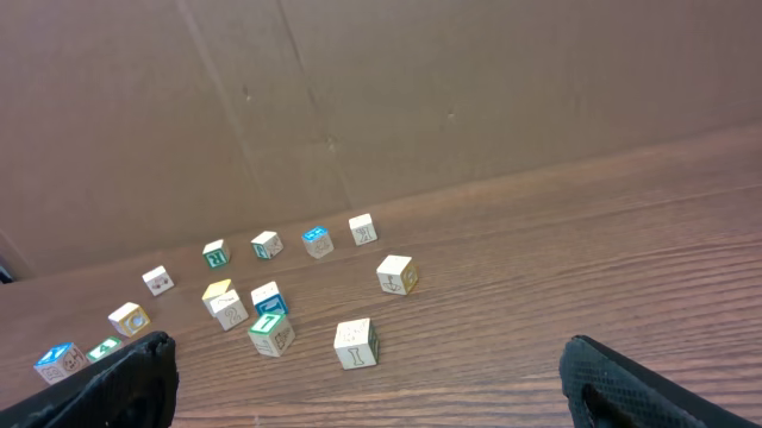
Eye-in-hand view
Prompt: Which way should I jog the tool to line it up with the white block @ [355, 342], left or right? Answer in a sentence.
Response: In this image, the white block @ [355, 342] sits on the gripper's left.

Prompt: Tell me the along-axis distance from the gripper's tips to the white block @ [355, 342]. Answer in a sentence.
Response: In the gripper's forward direction, the gap from the tips to the white block @ [355, 342] measures 179 millimeters.

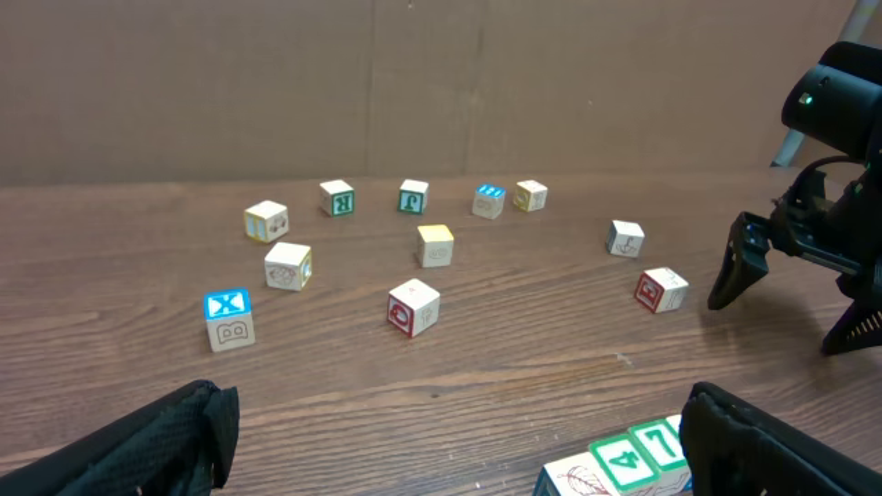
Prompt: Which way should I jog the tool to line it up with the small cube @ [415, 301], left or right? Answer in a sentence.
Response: In this image, the small cube @ [415, 301] sits on the gripper's left.

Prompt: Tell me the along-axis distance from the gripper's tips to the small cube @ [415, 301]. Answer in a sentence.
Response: In the gripper's forward direction, the gap from the tips to the small cube @ [415, 301] measures 226 millimeters.

